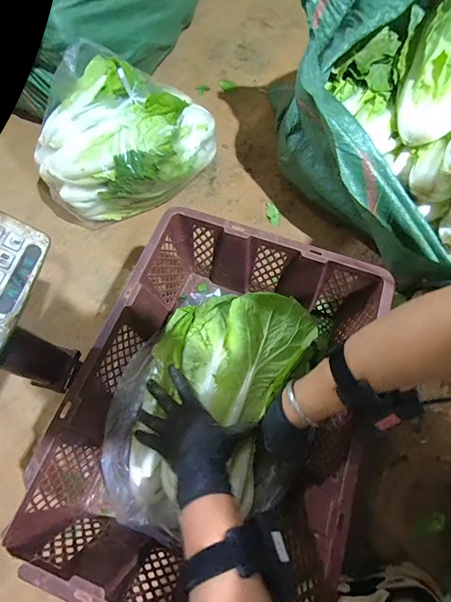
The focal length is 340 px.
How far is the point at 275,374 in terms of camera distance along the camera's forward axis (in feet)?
1.506

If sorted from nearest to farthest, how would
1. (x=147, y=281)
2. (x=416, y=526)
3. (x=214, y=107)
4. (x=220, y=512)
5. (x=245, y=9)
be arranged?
(x=220, y=512), (x=147, y=281), (x=416, y=526), (x=214, y=107), (x=245, y=9)

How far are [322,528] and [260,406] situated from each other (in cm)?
14.7

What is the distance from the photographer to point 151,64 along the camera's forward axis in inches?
35.18

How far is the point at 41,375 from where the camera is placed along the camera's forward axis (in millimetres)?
501

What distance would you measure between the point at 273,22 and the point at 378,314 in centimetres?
105.3

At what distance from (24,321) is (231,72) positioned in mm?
869

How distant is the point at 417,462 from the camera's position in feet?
1.925

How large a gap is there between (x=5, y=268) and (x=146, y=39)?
2.654 feet

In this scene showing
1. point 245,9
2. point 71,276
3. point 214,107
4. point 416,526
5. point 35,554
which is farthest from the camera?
point 245,9

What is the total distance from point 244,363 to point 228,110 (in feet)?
2.484

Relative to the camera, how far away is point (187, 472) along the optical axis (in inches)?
13.29

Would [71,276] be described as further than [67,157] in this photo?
Yes

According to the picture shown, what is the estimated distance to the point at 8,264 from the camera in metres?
0.348

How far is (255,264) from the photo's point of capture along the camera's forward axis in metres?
0.549

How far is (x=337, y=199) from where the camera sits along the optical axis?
0.711 meters

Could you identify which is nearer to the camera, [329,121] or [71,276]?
[329,121]

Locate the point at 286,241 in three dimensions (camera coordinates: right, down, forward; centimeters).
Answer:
(8.9, -8.7, 49.4)

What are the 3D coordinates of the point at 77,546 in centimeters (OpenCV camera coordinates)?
(-17.7, 29.2, 40.1)

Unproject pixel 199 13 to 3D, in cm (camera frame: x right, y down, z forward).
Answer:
(-8.6, -93.4, 109.5)

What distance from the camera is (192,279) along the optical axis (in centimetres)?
62.4

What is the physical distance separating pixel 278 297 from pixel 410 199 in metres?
0.369

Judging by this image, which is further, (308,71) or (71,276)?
(71,276)
